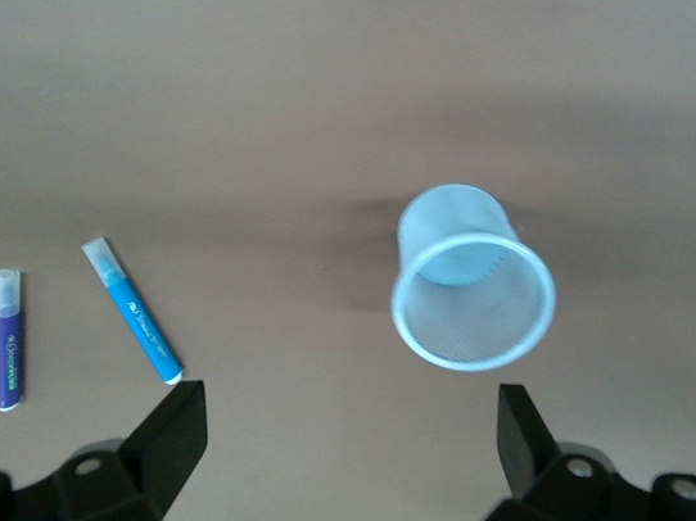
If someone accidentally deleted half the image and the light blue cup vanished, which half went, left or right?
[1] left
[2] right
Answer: 2
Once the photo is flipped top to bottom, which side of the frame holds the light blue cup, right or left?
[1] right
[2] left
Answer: 1
